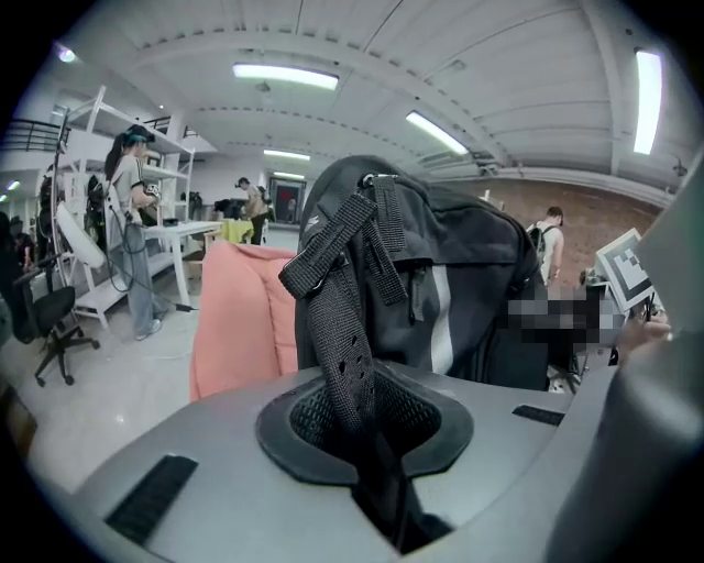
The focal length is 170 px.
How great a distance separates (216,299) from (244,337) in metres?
0.084

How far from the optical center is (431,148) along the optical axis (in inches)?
113.14

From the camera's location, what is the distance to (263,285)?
330 millimetres

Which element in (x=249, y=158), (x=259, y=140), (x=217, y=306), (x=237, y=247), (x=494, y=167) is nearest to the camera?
(x=217, y=306)

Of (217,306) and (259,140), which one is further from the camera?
(259,140)

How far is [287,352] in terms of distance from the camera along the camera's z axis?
1.071 ft

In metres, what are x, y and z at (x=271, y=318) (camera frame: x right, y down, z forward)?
(-0.179, 0.080, 0.324)

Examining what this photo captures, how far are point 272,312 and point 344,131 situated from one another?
417.1cm

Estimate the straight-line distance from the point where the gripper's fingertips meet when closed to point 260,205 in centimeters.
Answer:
356.3

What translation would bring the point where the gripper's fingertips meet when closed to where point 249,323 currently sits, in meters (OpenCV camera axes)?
(-0.208, 0.028, 0.165)

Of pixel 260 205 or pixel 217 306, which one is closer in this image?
pixel 217 306

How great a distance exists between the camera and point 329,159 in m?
4.562

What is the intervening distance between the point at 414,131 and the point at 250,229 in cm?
352.8

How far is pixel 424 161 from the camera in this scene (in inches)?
131.27

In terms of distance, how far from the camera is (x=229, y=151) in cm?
376.0

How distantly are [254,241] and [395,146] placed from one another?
376.3cm

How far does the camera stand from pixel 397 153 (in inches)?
137.75

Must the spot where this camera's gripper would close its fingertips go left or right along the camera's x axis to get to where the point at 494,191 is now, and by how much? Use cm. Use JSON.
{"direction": "right", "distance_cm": 279.8}

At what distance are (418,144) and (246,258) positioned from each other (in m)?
4.138

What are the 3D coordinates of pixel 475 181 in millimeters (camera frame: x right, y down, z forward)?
(2659, -2202, 2905)

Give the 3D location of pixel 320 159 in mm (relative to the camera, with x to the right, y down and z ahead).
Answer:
(-1138, -3889, 4599)

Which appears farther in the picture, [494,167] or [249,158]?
[249,158]

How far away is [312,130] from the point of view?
9.592 ft

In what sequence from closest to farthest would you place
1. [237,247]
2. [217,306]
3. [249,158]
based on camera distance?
[217,306], [237,247], [249,158]

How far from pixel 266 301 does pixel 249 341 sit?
8.8 centimetres

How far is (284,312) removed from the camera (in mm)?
330
